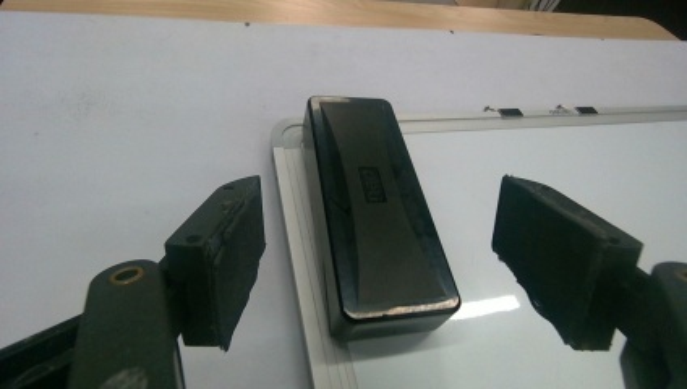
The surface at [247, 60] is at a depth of 269 mm.
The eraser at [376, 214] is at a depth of 156 mm.
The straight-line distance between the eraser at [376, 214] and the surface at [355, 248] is 19 mm.
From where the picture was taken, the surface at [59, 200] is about 175 mm away.
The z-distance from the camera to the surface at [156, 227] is 174 mm.
